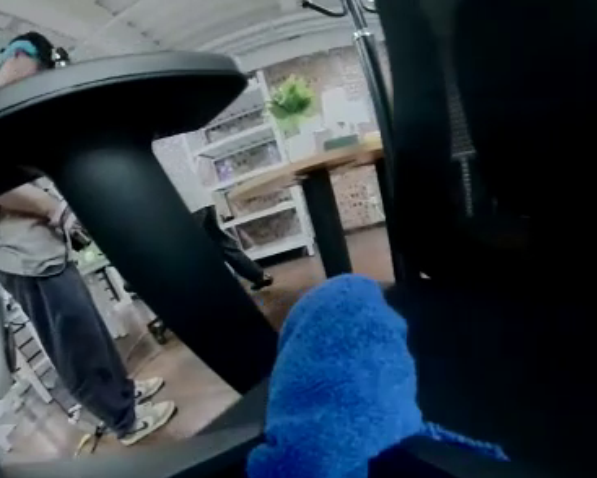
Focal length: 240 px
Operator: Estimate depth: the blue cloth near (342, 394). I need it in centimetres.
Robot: 6.4 cm
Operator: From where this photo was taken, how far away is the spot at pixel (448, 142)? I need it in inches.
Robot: 7.4 in
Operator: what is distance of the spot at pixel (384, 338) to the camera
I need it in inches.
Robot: 3.0 in
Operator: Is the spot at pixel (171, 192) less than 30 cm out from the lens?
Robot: Yes
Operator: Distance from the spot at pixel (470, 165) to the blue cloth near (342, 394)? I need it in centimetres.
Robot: 20.8 cm
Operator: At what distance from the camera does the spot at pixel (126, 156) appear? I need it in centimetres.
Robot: 13.5 cm
